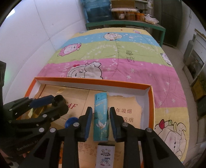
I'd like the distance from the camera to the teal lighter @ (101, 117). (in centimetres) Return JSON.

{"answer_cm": 11.3}

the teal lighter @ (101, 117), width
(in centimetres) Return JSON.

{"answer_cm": 2.2}

